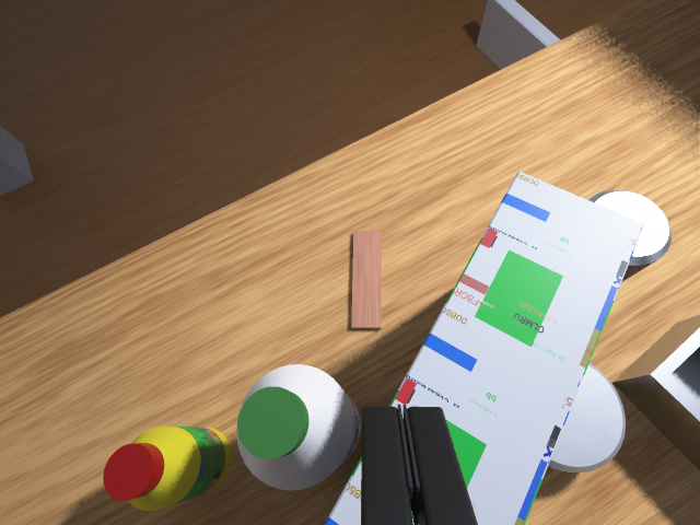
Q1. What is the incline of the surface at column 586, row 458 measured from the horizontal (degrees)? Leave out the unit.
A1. 0

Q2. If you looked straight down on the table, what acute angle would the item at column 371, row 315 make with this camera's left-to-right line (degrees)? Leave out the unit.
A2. 89

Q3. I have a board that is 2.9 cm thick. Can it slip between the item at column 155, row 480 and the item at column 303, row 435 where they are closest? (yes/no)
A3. Yes.

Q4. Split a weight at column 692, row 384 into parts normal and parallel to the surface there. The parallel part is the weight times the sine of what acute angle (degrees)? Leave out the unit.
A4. 0

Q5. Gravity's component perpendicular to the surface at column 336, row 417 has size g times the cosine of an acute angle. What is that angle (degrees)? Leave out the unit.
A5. 60

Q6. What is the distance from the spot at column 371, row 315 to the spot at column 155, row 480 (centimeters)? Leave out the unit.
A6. 20.3

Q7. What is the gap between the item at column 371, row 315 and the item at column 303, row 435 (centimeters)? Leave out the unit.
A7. 5.4

